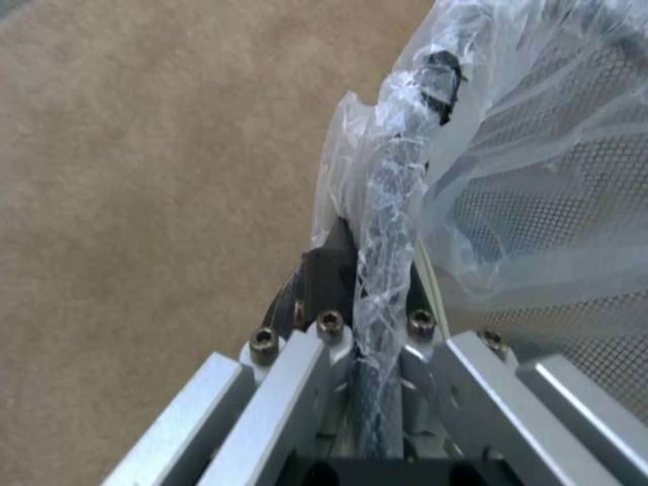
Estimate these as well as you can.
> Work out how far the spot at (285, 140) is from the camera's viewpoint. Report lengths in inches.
21.1 inches
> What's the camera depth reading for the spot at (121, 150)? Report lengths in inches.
17.1 inches
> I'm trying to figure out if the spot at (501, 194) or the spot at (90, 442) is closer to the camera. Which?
the spot at (501, 194)
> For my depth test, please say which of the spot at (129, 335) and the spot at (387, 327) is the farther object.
the spot at (129, 335)
